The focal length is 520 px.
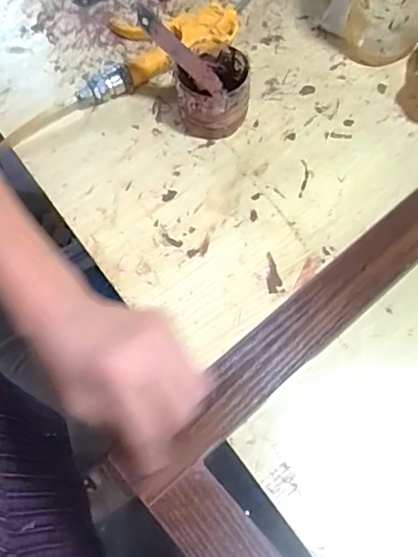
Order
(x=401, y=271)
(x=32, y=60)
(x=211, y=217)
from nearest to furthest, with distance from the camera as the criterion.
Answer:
1. (x=401, y=271)
2. (x=211, y=217)
3. (x=32, y=60)

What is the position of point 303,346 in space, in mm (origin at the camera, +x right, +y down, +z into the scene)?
(69, 52, 377)

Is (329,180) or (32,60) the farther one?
(32,60)

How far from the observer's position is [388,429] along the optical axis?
1.215ft

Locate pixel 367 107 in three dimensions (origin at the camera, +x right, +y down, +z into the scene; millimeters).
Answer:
(147, -156, 496)

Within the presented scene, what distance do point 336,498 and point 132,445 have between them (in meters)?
0.150

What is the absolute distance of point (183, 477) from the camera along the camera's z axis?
0.339 meters

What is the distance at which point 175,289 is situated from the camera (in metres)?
0.420

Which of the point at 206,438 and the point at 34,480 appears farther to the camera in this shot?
the point at 34,480

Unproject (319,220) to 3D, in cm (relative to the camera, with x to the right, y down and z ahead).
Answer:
(9.3, -4.7, 44.4)

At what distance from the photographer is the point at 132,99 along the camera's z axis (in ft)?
1.674

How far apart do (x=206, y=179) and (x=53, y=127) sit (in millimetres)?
158

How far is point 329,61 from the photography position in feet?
1.703

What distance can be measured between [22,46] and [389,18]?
354 millimetres

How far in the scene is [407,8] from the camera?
0.456 m

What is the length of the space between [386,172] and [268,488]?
28.9cm

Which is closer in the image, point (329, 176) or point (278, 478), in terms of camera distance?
point (278, 478)

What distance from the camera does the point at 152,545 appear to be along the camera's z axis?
3.620ft

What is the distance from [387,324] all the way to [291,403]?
0.098m

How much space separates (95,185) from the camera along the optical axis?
18.41 inches

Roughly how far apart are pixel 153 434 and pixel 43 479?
1.167ft

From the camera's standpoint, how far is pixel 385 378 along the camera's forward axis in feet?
1.261

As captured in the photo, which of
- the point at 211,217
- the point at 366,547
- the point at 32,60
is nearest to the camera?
the point at 366,547
